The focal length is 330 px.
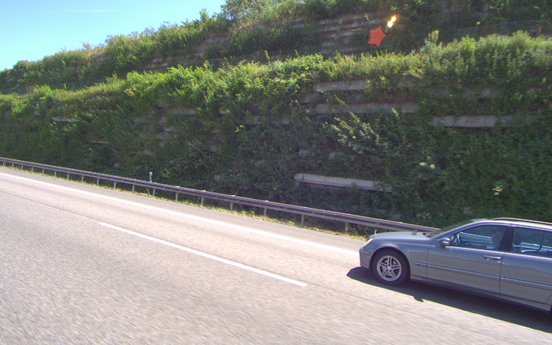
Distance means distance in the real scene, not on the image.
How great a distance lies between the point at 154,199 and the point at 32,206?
25.9 ft

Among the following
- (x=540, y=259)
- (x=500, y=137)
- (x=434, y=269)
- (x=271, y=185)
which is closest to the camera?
(x=540, y=259)

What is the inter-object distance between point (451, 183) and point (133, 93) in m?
24.4

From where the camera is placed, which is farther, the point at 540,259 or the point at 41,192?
the point at 41,192

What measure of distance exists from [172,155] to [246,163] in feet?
21.9

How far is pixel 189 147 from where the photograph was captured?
22.4 meters

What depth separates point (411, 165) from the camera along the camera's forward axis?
1454 centimetres

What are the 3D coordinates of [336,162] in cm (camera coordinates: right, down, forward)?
(298, -46, 1632)

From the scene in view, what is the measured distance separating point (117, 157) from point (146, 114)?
420 cm

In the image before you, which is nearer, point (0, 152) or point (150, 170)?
point (150, 170)

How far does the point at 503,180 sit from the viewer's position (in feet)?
41.3

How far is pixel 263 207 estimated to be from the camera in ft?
48.3

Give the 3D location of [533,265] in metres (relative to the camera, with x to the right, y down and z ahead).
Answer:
(3.83, 1.33, 4.70)

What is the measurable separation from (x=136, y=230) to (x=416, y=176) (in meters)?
10.9

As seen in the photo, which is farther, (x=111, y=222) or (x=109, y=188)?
(x=109, y=188)

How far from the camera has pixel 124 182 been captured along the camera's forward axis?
20.6 meters

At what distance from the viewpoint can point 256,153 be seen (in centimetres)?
1906

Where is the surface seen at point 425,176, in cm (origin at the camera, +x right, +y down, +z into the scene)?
(615, 17, 1338)

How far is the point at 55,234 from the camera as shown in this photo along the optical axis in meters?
6.76

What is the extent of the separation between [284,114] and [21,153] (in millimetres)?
31147

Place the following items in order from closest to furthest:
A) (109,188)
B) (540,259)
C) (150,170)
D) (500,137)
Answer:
(540,259) → (500,137) → (109,188) → (150,170)

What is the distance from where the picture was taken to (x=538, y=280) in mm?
4643

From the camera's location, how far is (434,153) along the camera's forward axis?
550 inches
